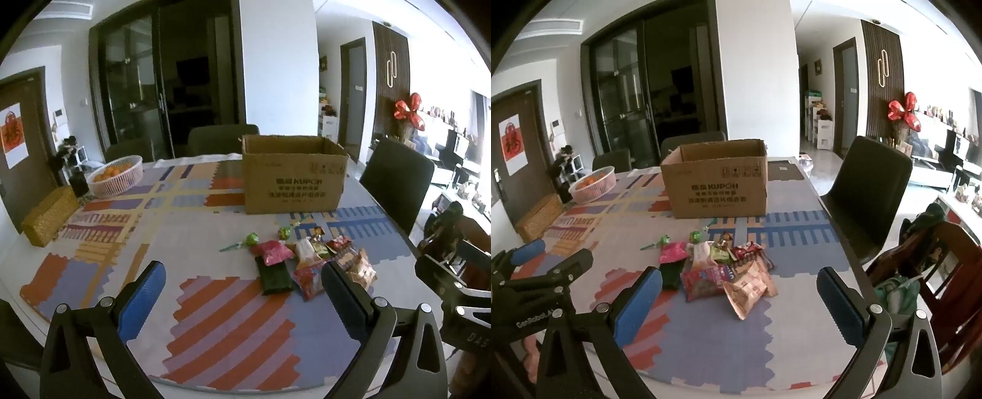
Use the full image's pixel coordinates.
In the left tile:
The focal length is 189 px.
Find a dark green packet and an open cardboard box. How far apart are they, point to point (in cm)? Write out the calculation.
Dark green packet: at (274, 276), depth ≈ 29.1 cm
Open cardboard box: at (292, 177), depth ≈ 38.4 cm
Difference in the image plane ≈ 18.1 cm
Depth difference = 38.4 − 29.1 = 9.3 cm
Straight-line distance = √(difference in the image plane² + depth difference²) = √(18.1² + 9.3²) = 20.3 cm
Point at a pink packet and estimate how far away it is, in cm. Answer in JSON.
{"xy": [272, 251], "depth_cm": 30.3}
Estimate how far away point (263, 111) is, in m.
1.367
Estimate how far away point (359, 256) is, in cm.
27.3
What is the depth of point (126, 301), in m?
0.064
